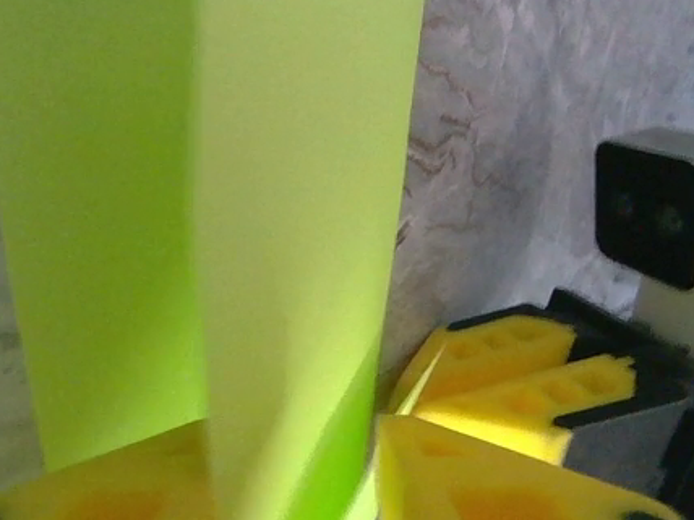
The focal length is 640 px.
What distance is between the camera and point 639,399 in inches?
6.89

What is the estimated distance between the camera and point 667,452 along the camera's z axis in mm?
189

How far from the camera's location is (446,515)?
6.7cm

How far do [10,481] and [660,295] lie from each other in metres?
0.20

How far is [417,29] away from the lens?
0.440 feet

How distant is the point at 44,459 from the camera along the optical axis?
8.7 centimetres

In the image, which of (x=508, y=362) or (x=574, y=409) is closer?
(x=574, y=409)

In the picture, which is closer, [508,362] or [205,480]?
[205,480]

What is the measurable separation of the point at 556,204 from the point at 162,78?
0.851 ft

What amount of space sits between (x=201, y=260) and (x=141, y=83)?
28 millimetres

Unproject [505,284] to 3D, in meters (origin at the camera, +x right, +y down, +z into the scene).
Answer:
(0.065, 0.010, 0.272)

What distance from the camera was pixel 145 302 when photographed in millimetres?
87

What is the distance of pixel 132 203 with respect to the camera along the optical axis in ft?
0.26

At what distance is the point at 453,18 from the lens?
0.15 meters

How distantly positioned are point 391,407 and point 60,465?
0.11 metres

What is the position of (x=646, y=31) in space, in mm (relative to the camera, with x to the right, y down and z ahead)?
(162, -124, 348)

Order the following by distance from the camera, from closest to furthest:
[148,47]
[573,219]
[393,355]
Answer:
[148,47] < [393,355] < [573,219]

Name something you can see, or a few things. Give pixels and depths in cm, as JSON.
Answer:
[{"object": "paper", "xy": [193, 180], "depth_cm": 8.6}]
